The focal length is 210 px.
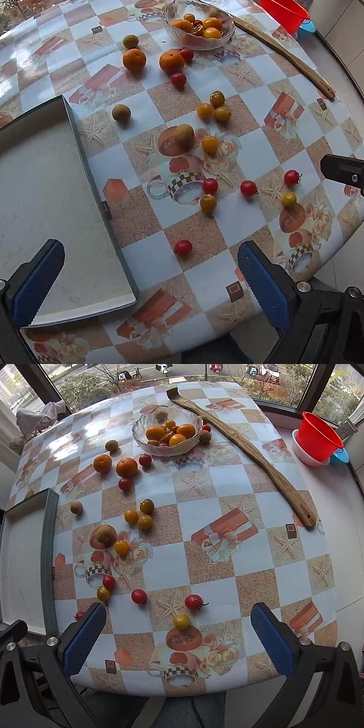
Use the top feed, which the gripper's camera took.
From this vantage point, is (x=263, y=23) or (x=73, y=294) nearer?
(x=73, y=294)

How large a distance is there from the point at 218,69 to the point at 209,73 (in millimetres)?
21

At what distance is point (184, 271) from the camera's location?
0.819 ft

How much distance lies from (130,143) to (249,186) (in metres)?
0.17

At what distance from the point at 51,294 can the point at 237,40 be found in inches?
21.06

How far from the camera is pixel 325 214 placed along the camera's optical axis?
0.28m

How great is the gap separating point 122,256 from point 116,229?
0.04 m

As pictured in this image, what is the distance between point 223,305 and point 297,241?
14.1 centimetres

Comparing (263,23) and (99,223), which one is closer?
(99,223)

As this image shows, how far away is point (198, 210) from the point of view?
266 millimetres

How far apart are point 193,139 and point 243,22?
0.31m

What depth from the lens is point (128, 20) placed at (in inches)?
12.48

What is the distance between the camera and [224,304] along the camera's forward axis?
24.1 centimetres

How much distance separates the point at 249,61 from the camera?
325 mm

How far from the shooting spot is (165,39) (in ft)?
1.03

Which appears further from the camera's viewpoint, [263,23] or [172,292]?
[263,23]

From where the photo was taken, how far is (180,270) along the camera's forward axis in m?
0.25

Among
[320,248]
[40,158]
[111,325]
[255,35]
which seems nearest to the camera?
[111,325]

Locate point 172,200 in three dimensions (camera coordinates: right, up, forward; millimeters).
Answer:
(-12, -24, 265)

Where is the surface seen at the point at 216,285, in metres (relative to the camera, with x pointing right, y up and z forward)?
(0.050, -0.134, 0.248)

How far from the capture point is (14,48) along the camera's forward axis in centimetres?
28.0

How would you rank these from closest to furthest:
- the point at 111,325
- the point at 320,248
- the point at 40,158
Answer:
the point at 111,325
the point at 40,158
the point at 320,248

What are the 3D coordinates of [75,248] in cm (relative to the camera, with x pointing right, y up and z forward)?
(-13.5, -8.7, 23.4)
